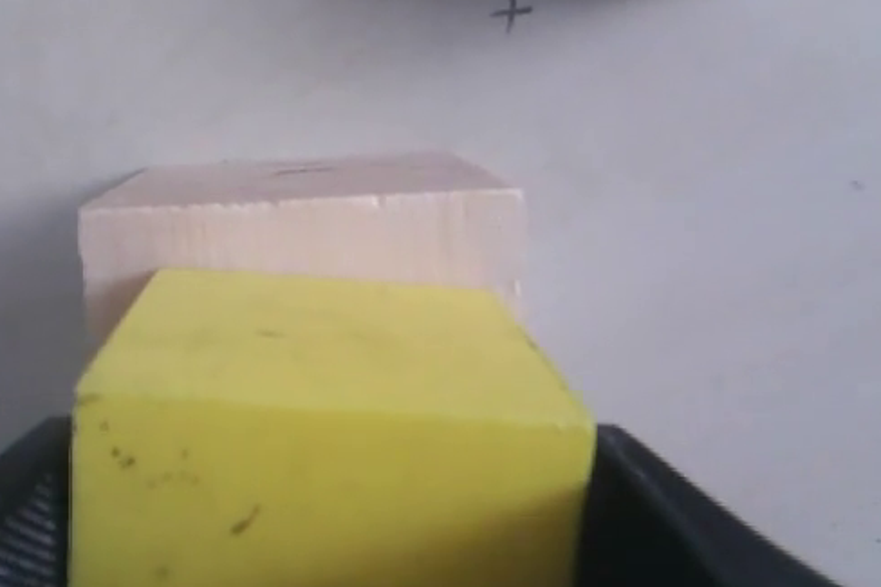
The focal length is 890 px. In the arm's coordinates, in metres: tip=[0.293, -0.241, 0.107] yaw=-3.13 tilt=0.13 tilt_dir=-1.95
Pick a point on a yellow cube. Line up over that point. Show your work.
Yellow cube: at (331, 474)
Going straight down, the gripper lands at: (346, 485)
Error right in the picture ≈ -0.003 m
Error up in the picture ≈ 0.010 m
Picture right, in the arm's axes = (cos(yaw), sin(yaw)) = (cos(-3.13), sin(-3.13)) = (-1.000, -0.012)
Picture up, in the arm's axes = (-sin(yaw), cos(yaw)) = (0.012, -1.000)
Move = error right × picture right + error up × picture up = -0.003 × (-1.000, -0.012) + 0.010 × (0.012, -1.000) = (0.003, -0.010) m
Goal = tip + move = (0.293, -0.241) + (0.003, -0.010) = (0.296, -0.251) m
Length of the move = √(0.003² + (-0.010)²) = 0.010 m
Lined up to begin with (within 0.02 m)? 0.010 < 0.02, so yes
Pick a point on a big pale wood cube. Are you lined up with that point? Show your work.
Big pale wood cube: at (412, 217)
Going straight down, the gripper lands at: (346, 485)
Error right in the picture ≈ 0.014 m
Error up in the picture ≈ 0.028 m
Picture right, in the arm's axes = (cos(yaw), sin(yaw)) = (cos(-3.13), sin(-3.13)) = (-1.000, -0.012)
Picture up, in the arm's axes = (-sin(yaw), cos(yaw)) = (0.012, -1.000)
Move = error right × picture right + error up × picture up = 0.014 × (-1.000, -0.012) + 0.028 × (0.012, -1.000) = (-0.014, -0.028) m
Goal = tip + move = (0.293, -0.241) + (-0.014, -0.028) = (0.279, -0.269) m
Length of the move = √((-0.014)² + (-0.028)²) = 0.031 m
Lined up (within 0.02 m)? 0.031 ≥ 0.02, so no
